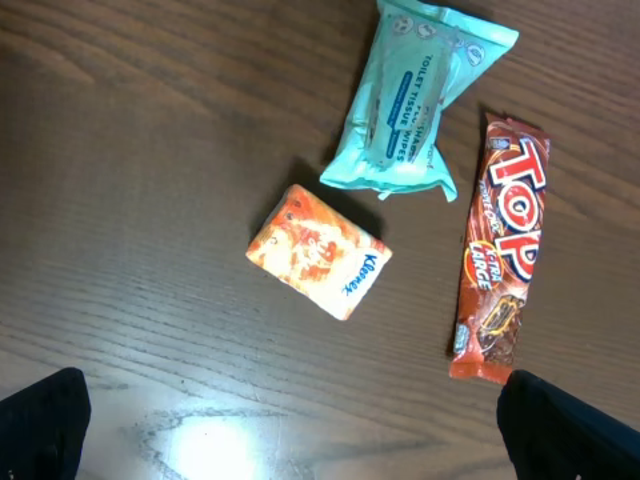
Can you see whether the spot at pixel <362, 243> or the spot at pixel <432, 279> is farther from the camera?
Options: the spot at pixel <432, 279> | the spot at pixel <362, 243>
the spot at pixel <432, 279>
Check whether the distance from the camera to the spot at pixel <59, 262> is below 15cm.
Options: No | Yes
No
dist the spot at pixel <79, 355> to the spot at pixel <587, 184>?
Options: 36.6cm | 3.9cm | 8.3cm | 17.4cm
36.6cm
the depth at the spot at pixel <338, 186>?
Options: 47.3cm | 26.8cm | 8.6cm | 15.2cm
26.8cm
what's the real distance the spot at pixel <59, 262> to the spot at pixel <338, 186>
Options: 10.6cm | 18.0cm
18.0cm
